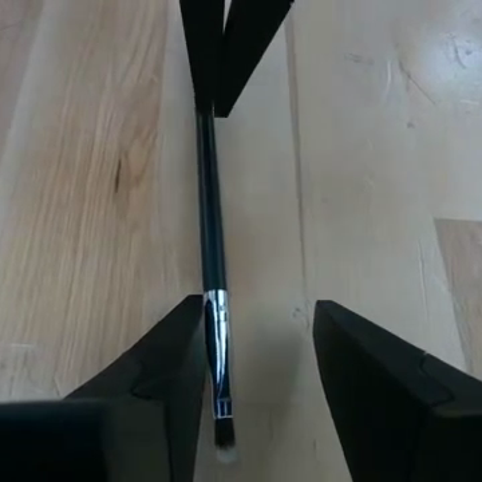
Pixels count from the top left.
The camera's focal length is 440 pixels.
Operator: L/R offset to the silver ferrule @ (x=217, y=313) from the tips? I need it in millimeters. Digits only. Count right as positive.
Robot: -12
